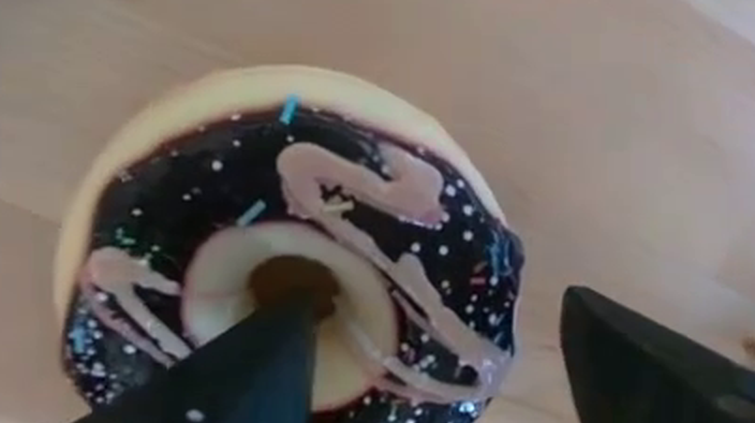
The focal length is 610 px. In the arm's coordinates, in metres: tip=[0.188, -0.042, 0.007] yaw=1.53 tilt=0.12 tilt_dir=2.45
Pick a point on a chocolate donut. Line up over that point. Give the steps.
Chocolate donut: at (287, 279)
Spot straight below the gripper: (450, 325)
Offset right in the image: about -0.028 m
Offset up in the image: about 0.012 m
Image right, in the arm's axes = (cos(yaw), sin(yaw)) = (cos(1.53), sin(1.53)) = (0.041, 0.999)
Image up, in the arm's axes = (-sin(yaw), cos(yaw)) = (-0.999, 0.041)
Move = offset right * image right + offset up * image up = -0.028 * (0.041, 0.999) + 0.012 * (-0.999, 0.041) = (-0.013, -0.027) m
Goal = tip + move = (0.188, -0.042) + (-0.013, -0.027) = (0.175, -0.069) m
Distance to move = sqrt((-0.013)^2 + (-0.027)^2) = 0.030 m
Lined up to begin with (within 0.02 m)? 0.030 >= 0.02, so no
